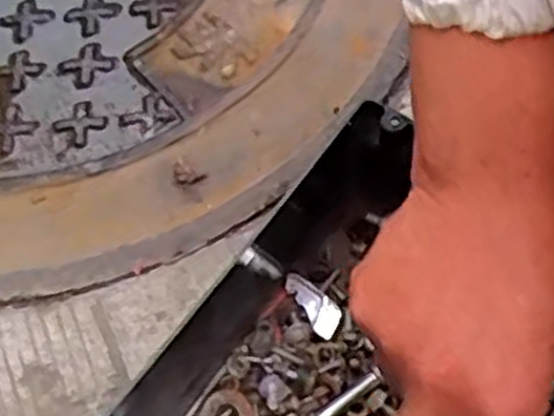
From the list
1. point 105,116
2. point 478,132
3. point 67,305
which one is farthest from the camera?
point 105,116

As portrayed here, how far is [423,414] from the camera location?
1.037 feet

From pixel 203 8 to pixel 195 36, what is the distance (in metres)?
0.022

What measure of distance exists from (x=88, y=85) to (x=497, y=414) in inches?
13.53

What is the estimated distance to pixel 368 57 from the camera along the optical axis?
54.3 centimetres

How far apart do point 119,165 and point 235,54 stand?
0.106 meters

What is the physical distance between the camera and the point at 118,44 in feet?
1.808

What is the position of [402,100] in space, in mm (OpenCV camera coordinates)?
(78, -67, 519)

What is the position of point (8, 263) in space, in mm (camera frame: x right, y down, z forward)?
(-153, 31, 485)

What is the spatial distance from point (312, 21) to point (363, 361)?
0.772ft

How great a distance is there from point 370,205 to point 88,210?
0.166 meters

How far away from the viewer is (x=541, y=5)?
0.932 feet

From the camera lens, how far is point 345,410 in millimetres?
422

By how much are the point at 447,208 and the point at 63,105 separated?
0.307 m

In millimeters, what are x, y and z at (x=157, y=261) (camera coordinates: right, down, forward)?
(-67, 29, 479)

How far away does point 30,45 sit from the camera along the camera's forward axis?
555mm

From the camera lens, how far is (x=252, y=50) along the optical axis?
0.543m

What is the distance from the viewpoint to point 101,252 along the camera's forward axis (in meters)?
0.486

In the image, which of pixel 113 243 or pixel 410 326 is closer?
pixel 410 326

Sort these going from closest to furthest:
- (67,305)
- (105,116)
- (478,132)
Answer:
(478,132)
(67,305)
(105,116)

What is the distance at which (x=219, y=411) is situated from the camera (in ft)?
1.400

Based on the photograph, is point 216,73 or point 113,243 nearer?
point 113,243
